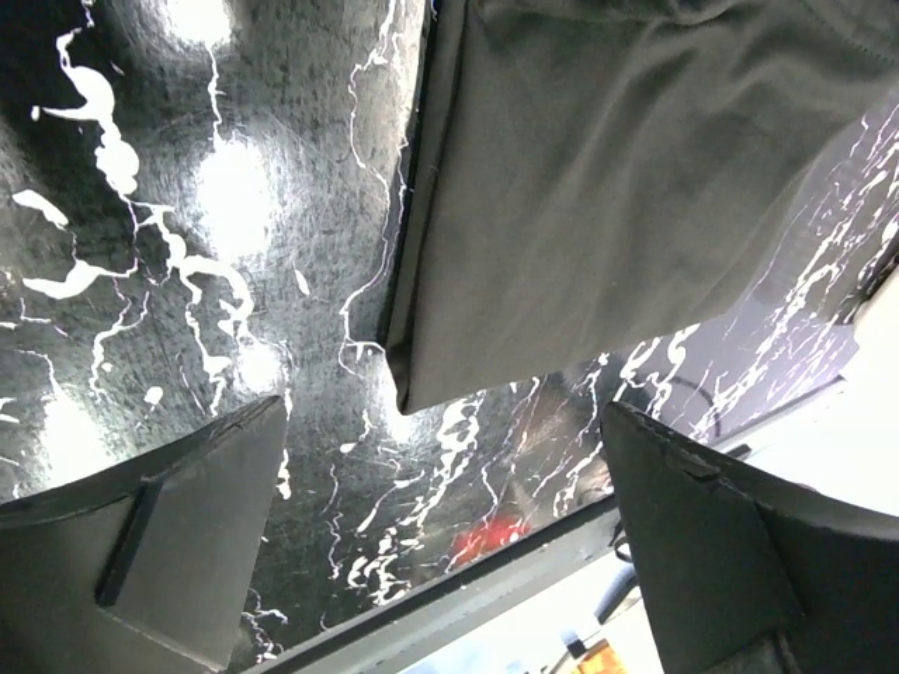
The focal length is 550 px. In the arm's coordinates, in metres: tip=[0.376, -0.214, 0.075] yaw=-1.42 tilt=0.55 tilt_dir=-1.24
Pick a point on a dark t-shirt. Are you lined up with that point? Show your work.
Dark t-shirt: pixel (615, 148)
Going straight down, the gripper lands at: (352, 289)
Error right in the picture ≈ 0.099 m
Error up in the picture ≈ 0.032 m
Picture right, in the arm's axes = (cos(yaw), sin(yaw)) = (cos(-1.42), sin(-1.42)) = (0.150, -0.989)
Picture up, in the arm's axes = (-sin(yaw), cos(yaw)) = (0.989, 0.150)
Move = error right × picture right + error up × picture up = 0.099 × (0.150, -0.989) + 0.032 × (0.989, 0.150) = (0.046, -0.093) m
New position = tip + move = (0.376, -0.214) + (0.046, -0.093) = (0.422, -0.307) m
Length of the move = √(0.046² + (-0.093)²) = 0.104 m
Lined up (within 0.02 m)? 0.104 ≥ 0.02, so no
